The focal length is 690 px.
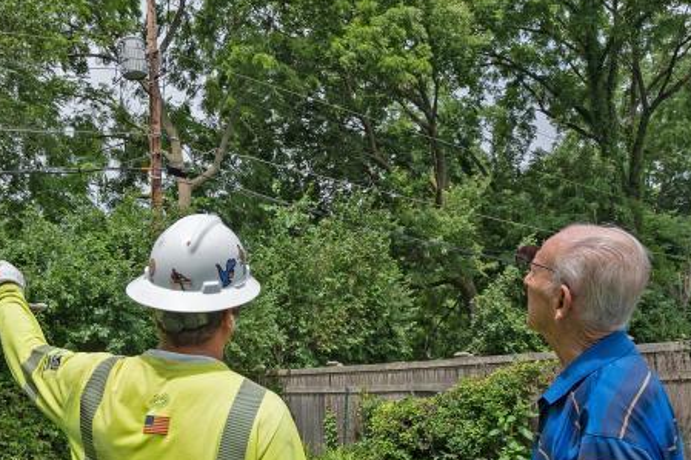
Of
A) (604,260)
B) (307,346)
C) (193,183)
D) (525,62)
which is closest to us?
(604,260)

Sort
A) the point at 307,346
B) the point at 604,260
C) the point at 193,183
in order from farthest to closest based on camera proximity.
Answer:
1. the point at 193,183
2. the point at 307,346
3. the point at 604,260

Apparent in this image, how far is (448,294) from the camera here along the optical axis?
21.9 metres

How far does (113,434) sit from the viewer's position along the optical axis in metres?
1.56

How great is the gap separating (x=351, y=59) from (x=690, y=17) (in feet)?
31.6

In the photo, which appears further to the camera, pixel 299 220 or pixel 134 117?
pixel 134 117

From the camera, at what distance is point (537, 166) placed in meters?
23.5

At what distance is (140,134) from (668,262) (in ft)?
53.0

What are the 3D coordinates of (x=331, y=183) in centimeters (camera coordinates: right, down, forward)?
(-47, -138, 2218)

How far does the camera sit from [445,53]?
2070cm

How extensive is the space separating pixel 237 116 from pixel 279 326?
8.81 metres

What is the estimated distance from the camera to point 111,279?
10680mm

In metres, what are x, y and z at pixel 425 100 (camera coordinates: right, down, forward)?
(2.39, -3.81, 21.76)

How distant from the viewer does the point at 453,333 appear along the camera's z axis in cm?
2145

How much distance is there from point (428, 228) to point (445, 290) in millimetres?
3133

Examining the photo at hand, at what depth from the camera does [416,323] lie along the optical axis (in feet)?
64.3

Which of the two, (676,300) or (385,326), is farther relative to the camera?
(676,300)

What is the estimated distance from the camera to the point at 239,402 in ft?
4.91

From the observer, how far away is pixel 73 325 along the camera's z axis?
34.8 ft

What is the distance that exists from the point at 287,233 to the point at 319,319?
233cm

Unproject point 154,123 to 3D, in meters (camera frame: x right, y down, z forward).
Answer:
(-3.04, -1.64, 11.10)

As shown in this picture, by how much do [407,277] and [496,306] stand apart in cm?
249
